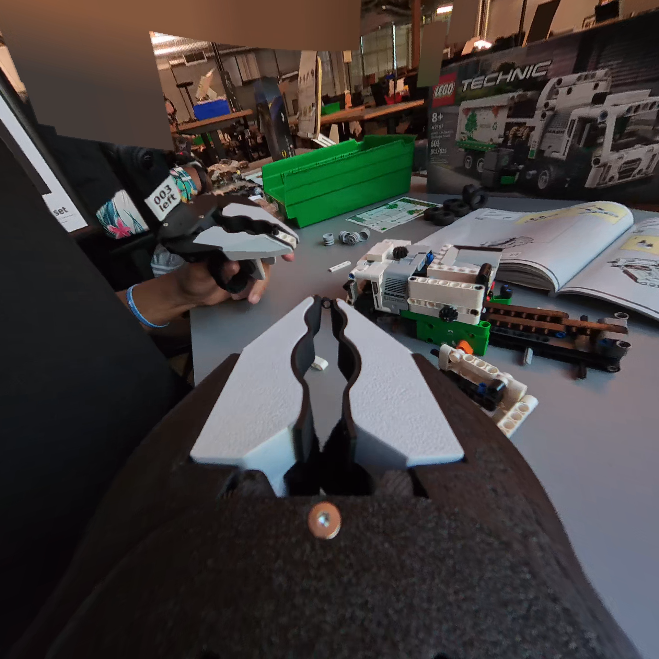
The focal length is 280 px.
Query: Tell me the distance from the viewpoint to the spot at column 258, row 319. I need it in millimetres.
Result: about 338 millimetres
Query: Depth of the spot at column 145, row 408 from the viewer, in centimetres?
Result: about 24.8 centimetres
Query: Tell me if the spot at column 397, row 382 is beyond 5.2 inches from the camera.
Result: no
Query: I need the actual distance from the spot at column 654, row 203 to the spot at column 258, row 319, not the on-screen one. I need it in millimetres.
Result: about 532 millimetres
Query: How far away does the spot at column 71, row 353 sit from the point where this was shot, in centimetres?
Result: about 19.7 centimetres
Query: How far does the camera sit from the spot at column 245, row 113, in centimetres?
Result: about 232.9 centimetres
